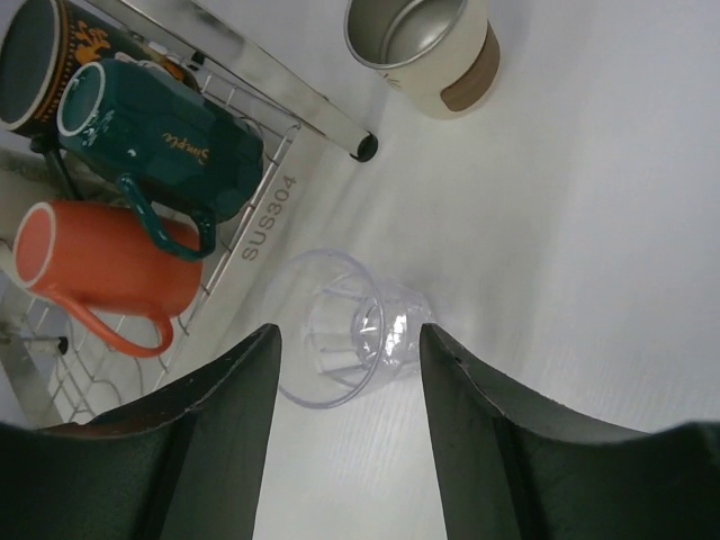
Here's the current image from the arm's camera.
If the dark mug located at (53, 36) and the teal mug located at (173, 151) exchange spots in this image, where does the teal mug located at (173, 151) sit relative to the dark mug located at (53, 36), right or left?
left
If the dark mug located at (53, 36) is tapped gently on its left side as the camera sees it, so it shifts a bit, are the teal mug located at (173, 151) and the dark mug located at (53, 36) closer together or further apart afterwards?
closer together
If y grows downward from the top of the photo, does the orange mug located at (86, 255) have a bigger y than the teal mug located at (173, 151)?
yes
